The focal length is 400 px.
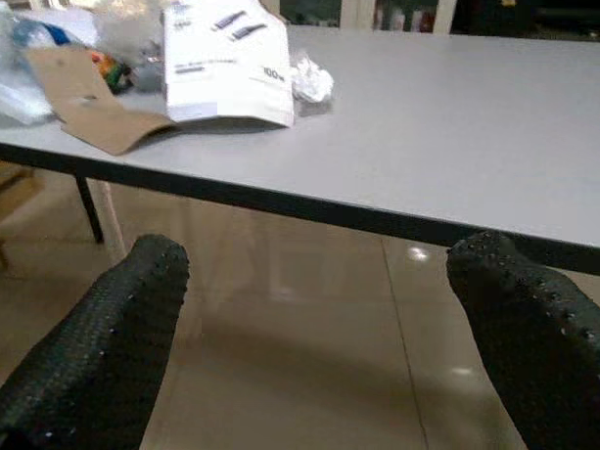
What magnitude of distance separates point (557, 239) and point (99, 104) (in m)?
0.340

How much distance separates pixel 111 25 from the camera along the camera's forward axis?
0.362m

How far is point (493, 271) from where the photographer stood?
8.4 cm

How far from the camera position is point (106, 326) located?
6.2cm

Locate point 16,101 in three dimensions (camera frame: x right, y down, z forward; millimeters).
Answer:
(-219, -95, 303)

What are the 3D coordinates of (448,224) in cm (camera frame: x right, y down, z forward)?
(8.0, 0.0, 21.5)

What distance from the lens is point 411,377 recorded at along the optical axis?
88.8 cm

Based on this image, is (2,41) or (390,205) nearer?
(390,205)

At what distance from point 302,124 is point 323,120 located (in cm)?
1.9

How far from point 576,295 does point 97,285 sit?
0.277 feet

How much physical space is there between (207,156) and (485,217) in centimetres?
17.3

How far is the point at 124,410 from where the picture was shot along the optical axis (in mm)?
66

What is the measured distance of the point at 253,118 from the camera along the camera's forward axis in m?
0.315

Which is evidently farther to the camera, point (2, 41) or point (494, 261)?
point (2, 41)

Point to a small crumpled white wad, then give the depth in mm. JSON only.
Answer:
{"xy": [313, 79], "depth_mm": 327}

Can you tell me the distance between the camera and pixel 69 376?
55 millimetres

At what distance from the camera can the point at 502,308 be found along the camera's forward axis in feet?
0.265

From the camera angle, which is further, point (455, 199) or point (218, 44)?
point (218, 44)
